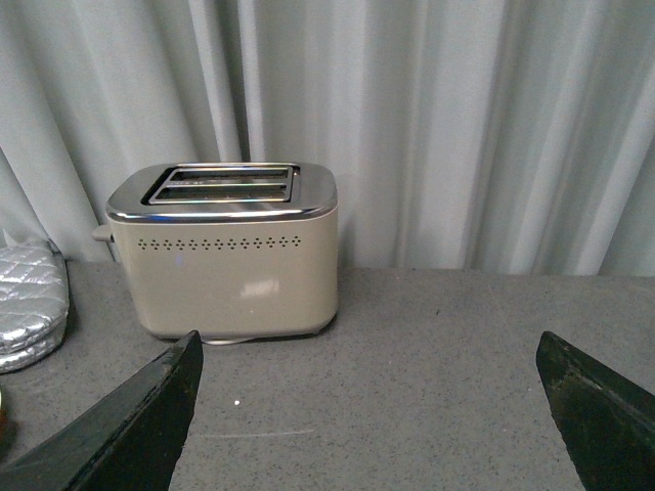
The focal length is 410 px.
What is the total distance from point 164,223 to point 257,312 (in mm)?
143

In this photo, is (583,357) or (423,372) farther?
(423,372)

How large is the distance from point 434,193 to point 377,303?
0.625ft

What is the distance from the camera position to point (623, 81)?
0.516m

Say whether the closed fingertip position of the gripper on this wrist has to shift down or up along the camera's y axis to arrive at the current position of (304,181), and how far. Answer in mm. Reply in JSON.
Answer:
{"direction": "up", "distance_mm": 103}

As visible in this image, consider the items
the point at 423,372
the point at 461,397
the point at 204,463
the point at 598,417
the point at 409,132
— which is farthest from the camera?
the point at 409,132

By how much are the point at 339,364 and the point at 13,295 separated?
444mm

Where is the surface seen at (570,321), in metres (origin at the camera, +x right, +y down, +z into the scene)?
(0.320, 0.094, 0.534)

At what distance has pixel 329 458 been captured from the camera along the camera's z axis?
0.371m

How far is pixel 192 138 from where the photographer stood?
1.895 feet

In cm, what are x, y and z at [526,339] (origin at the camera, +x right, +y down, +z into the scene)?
(24.7, 11.1, 50.5)

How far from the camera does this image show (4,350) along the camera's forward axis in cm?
45.2

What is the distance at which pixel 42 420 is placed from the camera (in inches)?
16.11

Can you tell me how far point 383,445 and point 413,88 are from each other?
0.452 metres

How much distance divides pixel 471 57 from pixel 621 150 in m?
0.244

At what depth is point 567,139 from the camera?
533 millimetres

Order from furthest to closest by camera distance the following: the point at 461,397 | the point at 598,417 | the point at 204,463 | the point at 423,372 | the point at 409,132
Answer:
the point at 409,132
the point at 423,372
the point at 461,397
the point at 204,463
the point at 598,417

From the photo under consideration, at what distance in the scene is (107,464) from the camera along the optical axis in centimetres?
6.4

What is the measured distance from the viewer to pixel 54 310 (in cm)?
49.2

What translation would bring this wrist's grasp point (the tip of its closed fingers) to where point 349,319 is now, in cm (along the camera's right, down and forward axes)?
(2.0, 6.9, 43.8)

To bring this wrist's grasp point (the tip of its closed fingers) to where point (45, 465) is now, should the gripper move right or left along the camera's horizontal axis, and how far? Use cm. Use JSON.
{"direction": "left", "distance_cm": 4.9}

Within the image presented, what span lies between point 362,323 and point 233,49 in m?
0.401

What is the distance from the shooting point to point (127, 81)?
508 millimetres

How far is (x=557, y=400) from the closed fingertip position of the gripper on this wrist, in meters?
0.046

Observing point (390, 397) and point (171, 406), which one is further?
point (390, 397)

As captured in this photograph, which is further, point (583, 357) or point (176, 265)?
point (176, 265)

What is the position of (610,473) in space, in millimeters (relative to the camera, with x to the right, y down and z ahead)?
(54, 43, 77)
